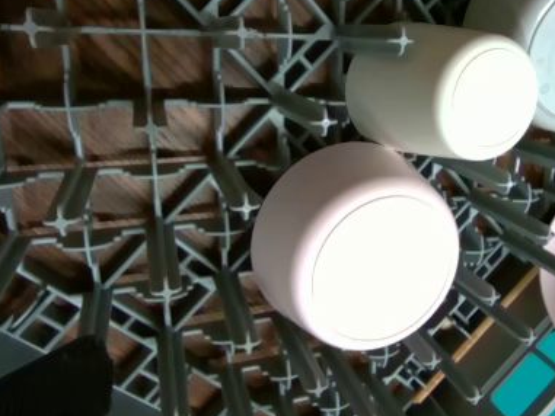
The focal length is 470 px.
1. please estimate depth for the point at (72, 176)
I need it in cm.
25.6 centimetres
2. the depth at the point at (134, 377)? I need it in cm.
32.3 centimetres
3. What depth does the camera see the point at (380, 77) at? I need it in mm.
238 millimetres
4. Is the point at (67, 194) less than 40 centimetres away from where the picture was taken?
Yes
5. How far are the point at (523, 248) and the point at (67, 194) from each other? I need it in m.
0.305 metres
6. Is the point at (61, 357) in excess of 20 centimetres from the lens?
No
